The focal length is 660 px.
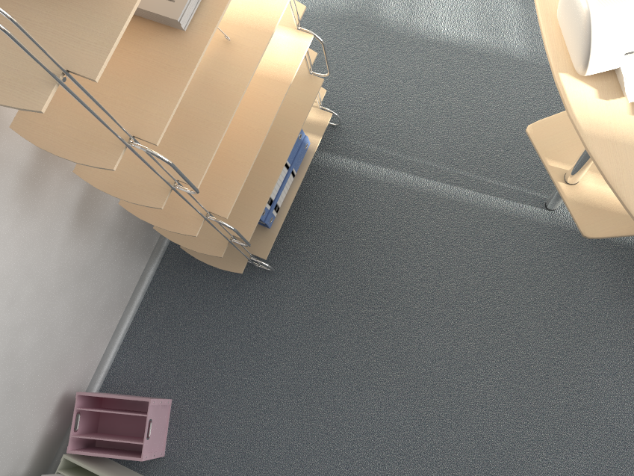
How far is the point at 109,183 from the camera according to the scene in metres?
1.47

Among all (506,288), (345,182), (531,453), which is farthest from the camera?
(345,182)

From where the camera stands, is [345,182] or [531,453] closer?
[531,453]

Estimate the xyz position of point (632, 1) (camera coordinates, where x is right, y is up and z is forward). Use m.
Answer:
(0.67, 0.50, 1.42)

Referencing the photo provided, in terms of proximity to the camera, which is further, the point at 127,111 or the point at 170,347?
the point at 170,347

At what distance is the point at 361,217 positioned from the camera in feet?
7.52

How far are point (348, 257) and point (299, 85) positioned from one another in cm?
61

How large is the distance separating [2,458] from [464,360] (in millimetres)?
1422

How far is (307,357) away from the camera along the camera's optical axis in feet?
7.22

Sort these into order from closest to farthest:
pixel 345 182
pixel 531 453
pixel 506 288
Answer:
pixel 531 453 → pixel 506 288 → pixel 345 182

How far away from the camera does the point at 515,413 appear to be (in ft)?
6.82

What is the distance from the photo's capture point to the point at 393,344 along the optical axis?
85.6 inches

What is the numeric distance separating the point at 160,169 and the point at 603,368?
4.92ft

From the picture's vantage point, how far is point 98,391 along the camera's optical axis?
7.42 ft

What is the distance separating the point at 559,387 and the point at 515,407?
15cm

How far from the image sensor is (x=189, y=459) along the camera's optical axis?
2168 mm

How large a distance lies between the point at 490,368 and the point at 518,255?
15.1 inches

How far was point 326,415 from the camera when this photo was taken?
7.04 ft

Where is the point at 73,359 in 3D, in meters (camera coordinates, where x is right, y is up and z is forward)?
(-0.76, -0.38, 2.08)

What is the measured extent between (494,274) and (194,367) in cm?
105

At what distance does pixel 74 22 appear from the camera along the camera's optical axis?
99 cm

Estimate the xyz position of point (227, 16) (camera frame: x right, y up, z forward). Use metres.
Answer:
(-0.21, 0.51, 1.54)

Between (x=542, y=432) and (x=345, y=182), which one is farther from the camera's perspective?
(x=345, y=182)
